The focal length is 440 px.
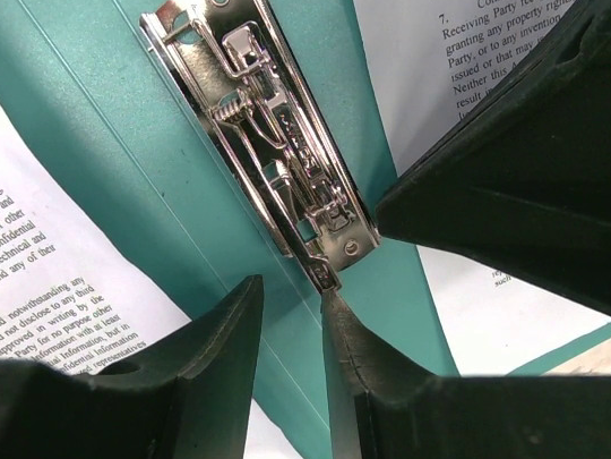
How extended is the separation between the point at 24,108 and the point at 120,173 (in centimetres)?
3.0

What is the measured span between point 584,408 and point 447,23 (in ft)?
0.424

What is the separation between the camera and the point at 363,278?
16.4 cm

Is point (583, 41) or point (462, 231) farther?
point (462, 231)

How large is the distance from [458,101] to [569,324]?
4.64 inches

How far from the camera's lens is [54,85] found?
123mm

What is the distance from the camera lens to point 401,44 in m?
0.134

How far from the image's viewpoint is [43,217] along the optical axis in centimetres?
13.3

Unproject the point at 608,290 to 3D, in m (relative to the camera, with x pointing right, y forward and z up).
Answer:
(0.073, 0.106, -0.015)

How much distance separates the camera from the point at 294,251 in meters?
0.147

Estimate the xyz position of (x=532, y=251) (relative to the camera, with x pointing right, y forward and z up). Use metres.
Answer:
(0.061, 0.118, -0.006)

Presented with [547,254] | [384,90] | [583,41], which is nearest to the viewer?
[583,41]

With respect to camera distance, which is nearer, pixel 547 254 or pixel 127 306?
pixel 547 254

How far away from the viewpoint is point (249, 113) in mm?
130

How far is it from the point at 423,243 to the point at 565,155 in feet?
0.161

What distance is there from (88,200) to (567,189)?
13.2 centimetres

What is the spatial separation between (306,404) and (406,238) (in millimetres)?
87

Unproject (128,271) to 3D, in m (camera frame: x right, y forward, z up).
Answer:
(-0.058, 0.145, -0.014)

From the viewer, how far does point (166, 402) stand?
0.061 m

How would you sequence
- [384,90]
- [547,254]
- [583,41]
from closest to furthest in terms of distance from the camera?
[583,41] → [547,254] → [384,90]

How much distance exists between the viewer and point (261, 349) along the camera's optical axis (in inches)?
6.60

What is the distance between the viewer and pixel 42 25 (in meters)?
0.117

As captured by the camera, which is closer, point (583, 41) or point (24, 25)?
point (583, 41)
